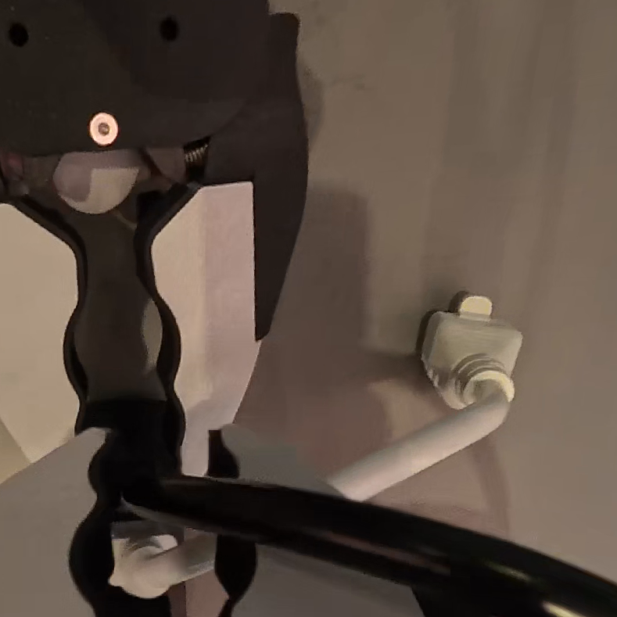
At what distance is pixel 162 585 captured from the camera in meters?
0.138

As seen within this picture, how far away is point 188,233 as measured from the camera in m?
0.161

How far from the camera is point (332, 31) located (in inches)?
10.69

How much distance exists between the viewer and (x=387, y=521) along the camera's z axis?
7.9 cm

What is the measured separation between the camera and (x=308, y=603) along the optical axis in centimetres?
8.0

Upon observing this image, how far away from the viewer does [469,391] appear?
8.49 inches

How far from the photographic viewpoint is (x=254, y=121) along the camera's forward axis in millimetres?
161
